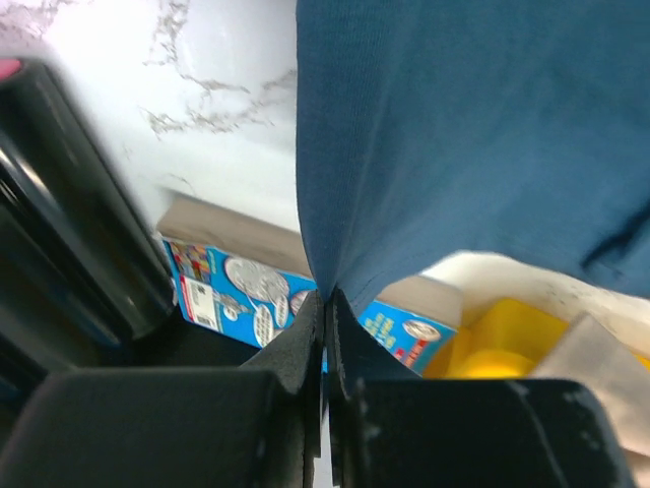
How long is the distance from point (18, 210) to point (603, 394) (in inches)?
12.09

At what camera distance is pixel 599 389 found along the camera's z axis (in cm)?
18.0

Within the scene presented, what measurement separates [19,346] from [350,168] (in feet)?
0.732

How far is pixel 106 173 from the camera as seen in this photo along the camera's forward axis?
26.3 centimetres

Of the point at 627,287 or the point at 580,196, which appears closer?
the point at 580,196

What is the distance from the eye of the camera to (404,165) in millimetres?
175

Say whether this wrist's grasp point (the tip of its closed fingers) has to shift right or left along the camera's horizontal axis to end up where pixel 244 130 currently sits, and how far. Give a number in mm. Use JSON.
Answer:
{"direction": "left", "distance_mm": 46}

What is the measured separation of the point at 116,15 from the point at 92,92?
0.055m

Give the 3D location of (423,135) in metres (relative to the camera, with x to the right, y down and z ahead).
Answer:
(0.039, -0.047, 0.169)

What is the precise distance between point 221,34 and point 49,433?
7.54 inches

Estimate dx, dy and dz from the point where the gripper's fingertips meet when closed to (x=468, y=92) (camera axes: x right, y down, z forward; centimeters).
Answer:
(5.7, -8.0, 0.9)

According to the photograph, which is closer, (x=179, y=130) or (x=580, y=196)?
(x=580, y=196)

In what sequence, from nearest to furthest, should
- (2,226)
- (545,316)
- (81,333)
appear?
(2,226) < (545,316) < (81,333)

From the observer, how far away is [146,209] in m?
0.291

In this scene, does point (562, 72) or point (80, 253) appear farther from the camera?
point (80, 253)

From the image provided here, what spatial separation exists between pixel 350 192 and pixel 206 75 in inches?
4.97

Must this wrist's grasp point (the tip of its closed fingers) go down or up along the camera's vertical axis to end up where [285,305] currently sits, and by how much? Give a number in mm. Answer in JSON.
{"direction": "down", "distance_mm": 23}

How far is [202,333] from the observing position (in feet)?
1.159

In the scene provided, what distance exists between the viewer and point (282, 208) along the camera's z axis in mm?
250

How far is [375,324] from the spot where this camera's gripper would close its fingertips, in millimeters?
123

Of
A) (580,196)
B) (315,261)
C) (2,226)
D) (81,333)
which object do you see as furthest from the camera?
(81,333)

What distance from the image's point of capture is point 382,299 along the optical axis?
0.793 ft

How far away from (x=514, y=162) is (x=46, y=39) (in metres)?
0.250

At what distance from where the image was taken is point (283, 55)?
18.1 cm

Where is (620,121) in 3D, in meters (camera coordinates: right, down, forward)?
(0.115, -0.050, 0.157)

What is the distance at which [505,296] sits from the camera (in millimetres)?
244

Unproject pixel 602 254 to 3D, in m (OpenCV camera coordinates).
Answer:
(0.136, 0.004, 0.197)
